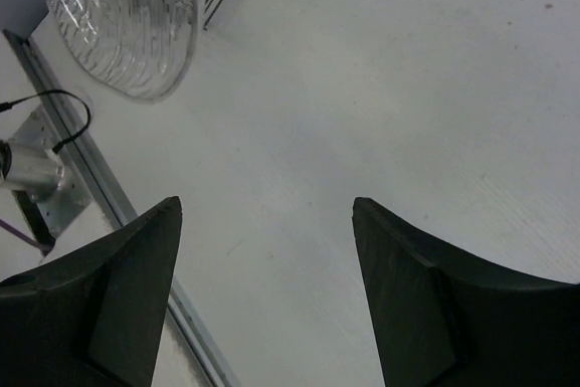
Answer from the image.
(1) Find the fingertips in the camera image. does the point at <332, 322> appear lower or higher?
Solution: In the camera image, the point at <332, 322> appears lower than the fingertips.
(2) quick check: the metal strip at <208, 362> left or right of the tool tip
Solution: Going by the photo, left.
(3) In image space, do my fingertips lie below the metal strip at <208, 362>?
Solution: No.
